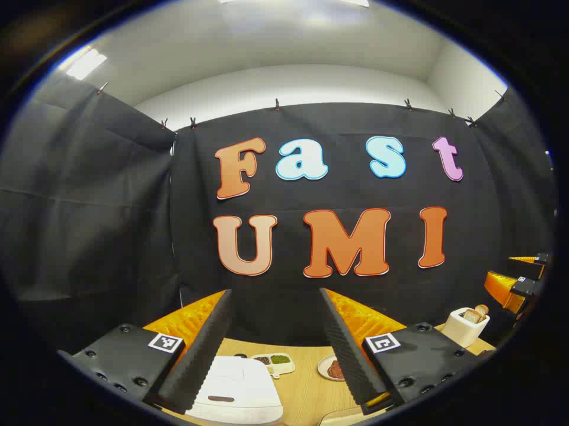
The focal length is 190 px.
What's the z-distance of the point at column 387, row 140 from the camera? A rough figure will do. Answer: 71 cm
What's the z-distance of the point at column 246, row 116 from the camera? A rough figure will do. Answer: 97 cm
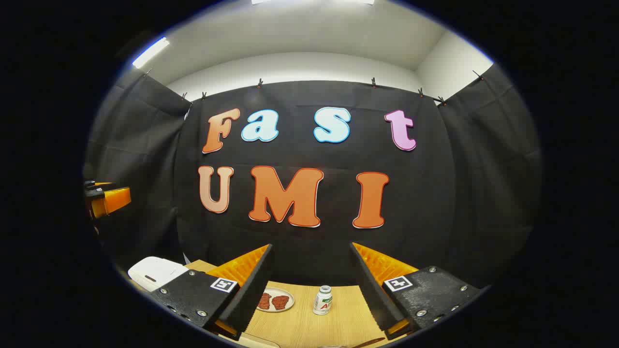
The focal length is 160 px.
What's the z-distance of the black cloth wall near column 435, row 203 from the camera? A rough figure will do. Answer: 65 cm
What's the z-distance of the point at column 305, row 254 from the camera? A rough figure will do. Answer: 68 cm
